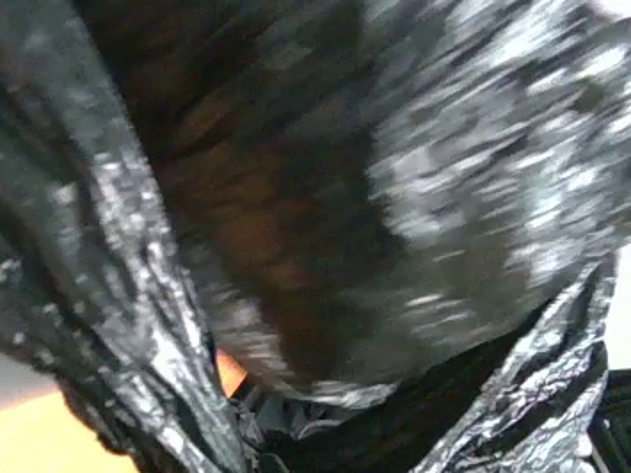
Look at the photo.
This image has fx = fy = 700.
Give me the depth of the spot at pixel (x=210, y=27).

2.7 in.

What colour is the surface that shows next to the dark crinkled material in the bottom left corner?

The surface next to it there is orange.

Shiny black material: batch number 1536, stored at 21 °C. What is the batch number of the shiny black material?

Batch number 1536

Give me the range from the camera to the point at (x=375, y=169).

3.0 in.

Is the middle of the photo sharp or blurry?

The middle is blurry, with streaks that look like motion blur.

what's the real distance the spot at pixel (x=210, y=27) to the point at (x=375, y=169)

0.9 in.

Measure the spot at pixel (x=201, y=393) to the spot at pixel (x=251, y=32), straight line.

1.4 in.

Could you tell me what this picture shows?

It is a close-up of shiny, crinkled black material, blurred across the middle, with dark strips on either side and a patch of orange at the lower left.

